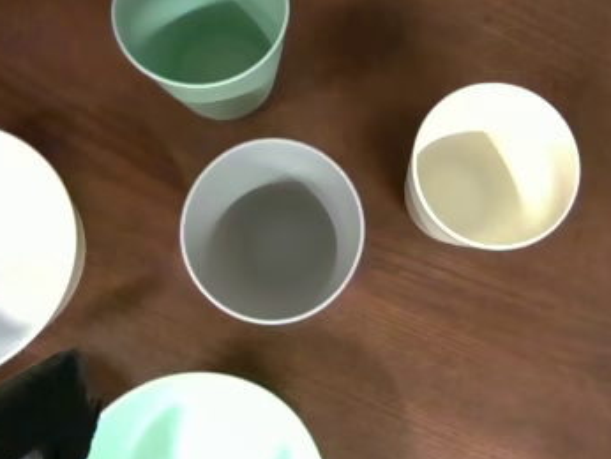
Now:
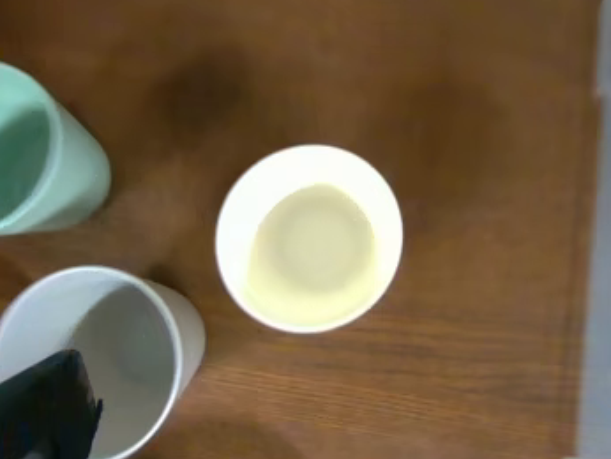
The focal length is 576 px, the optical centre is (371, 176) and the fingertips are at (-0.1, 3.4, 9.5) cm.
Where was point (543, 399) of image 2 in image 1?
out of view
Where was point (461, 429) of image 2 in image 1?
[548, 396]
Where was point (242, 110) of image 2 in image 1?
[403, 57]
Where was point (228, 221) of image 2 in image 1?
[426, 135]
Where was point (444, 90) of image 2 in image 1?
[588, 84]
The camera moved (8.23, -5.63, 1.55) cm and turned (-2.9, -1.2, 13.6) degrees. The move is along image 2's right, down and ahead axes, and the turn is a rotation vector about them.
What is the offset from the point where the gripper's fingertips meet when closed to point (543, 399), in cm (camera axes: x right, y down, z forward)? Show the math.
Same point in image 1: out of view, so can't triangulate
Estimated depth ~ 31.2 cm
Right of the camera = (x - centre x) * depth / focal length = (543 - 371) * 31.2 / 576 = 9.3 cm
Down from the camera = (y - centre y) * depth / focal length = (399 - 176) * 31.2 / 576 = 12.1 cm
Offset = (right, down, depth) - fingertips = (9.3, 12.1, 31.2) - (-0.1, 3.4, 9.5) = (9.4, 8.7, 21.7) cm
Would the fingertips close on that exact spot? no
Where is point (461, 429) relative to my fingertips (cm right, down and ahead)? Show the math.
Same point in image 1: (548, 396)
Lens distortion: small
Corrected for the turn = (548, 396) rotated by (2.9, 1.2, -13.6) degrees = (601, 317)
Disparity in x = 601 - 461 = 140 px
Pixels from centre = 601 - 371 = 230 px
Depth = (focal length * move right - pixels from centre * move ahead) / disparity = (576 * 8.23 - 230 * 1.55) / 140 = (4740.48 - 356.5) / 140 = 4383.98 / 140 = 31.3 cm
Right of the camera ~ 4.9 cm
Down from the camera ~ 13.9 cm
Offset = (right, down, depth) - fingertips = (4.9, 13.9, 31.3) - (-0.1, 3.4, 9.5) = (5.0, 10.5, 21.8) cm
Would the fingertips close on that exact spot? no
